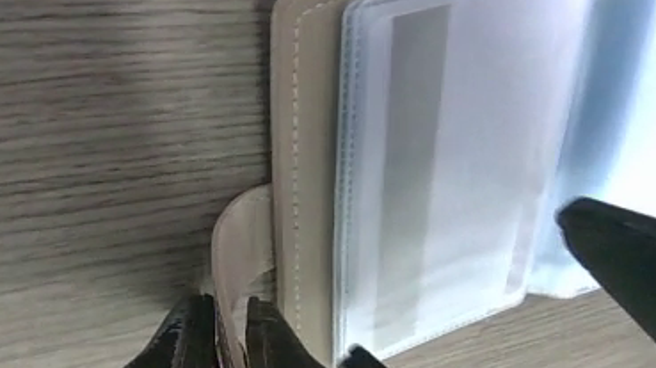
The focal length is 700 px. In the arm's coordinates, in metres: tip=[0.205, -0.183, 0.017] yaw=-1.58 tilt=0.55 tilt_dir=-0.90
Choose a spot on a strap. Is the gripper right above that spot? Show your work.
Strap: at (244, 230)
Going straight down, the gripper lands at: (214, 294)
Error right in the image ≈ 0.007 m
Error up in the image ≈ 0.016 m
Image right, in the arm's axes = (cos(yaw), sin(yaw)) = (cos(-1.58), sin(-1.58)) = (-0.009, -1.000)
Image up, in the arm's axes = (-sin(yaw), cos(yaw)) = (1.000, -0.009)
Move = error right · image right + error up · image up = 0.007 · (-0.009, -1.000) + 0.016 · (1.000, -0.009) = (0.016, -0.007) m
Goal = tip + move = (0.205, -0.183) + (0.016, -0.007) = (0.221, -0.190) m
Length of the move = √(0.016² + (-0.007)²) = 0.017 m
Lined up (within 0.02 m)? 0.017 < 0.02, so yes
